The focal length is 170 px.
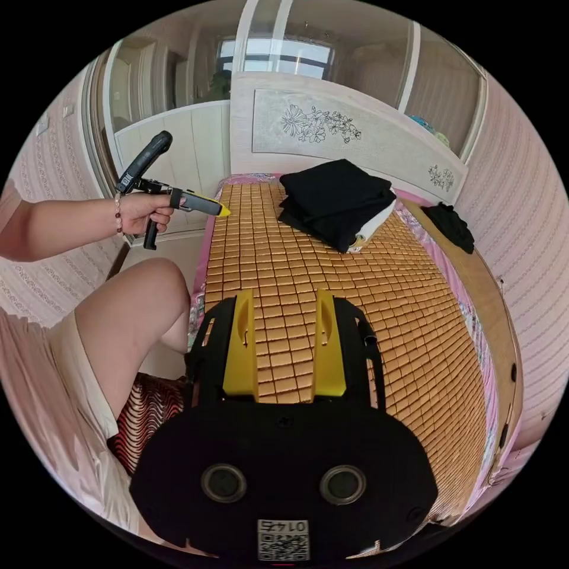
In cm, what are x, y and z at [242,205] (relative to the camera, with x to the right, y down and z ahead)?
(-17.1, -33.8, 59.3)

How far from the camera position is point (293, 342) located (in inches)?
13.57

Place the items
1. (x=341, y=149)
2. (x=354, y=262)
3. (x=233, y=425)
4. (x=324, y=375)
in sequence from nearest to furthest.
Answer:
(x=233, y=425) → (x=324, y=375) → (x=354, y=262) → (x=341, y=149)

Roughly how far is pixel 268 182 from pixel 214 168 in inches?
19.06

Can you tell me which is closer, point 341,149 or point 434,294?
point 434,294

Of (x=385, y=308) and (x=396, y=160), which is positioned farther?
(x=396, y=160)

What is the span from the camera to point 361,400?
53 mm

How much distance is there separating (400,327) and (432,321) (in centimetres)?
16.3

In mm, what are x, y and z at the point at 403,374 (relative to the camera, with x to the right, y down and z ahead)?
(291, 205, 322)

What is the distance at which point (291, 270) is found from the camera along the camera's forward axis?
44.4 centimetres

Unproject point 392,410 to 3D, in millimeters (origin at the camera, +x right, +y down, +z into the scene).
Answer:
(242, 271, 275)

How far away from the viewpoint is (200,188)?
37.90 inches

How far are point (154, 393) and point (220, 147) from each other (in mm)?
1230

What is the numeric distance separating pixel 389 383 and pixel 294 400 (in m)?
0.226

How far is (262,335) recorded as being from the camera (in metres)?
0.345

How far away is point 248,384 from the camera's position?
6.1cm

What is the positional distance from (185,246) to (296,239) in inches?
46.18

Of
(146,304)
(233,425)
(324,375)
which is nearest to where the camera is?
(233,425)

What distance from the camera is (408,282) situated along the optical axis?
1.579 ft

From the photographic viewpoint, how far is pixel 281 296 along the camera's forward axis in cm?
39.9

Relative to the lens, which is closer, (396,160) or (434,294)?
(434,294)

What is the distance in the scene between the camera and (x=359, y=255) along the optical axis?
513mm

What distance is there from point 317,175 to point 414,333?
617mm
